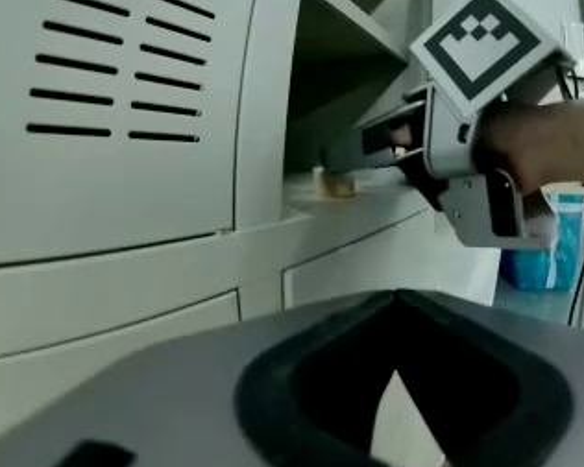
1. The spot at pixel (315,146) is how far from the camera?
515 millimetres
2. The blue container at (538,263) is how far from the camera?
1090 millimetres
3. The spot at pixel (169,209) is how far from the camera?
122 millimetres
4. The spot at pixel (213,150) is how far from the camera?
129 millimetres
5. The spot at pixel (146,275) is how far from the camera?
121 millimetres
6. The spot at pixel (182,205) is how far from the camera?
126 millimetres
